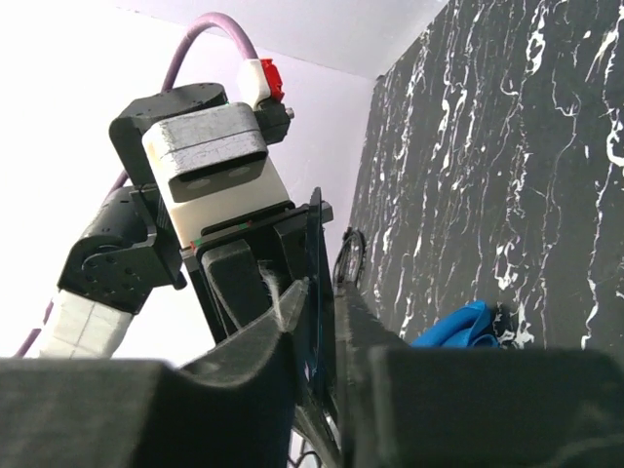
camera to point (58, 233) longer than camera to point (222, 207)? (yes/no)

yes

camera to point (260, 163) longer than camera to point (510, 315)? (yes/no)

no

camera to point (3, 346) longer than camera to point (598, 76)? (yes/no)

yes

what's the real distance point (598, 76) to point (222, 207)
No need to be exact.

27 centimeters

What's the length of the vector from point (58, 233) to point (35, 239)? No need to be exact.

4 centimeters

